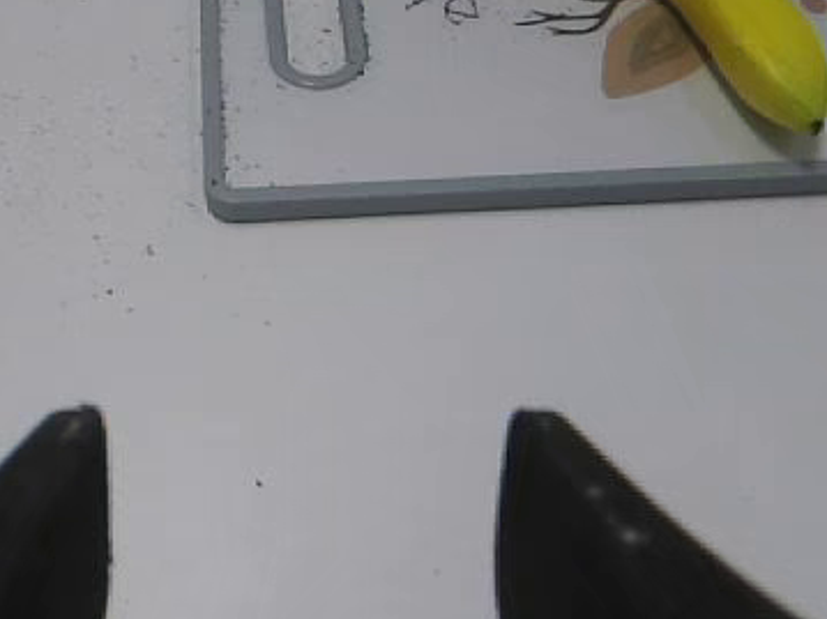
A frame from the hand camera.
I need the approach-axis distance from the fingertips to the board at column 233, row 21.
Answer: about 371 mm
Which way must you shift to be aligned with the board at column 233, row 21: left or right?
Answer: left
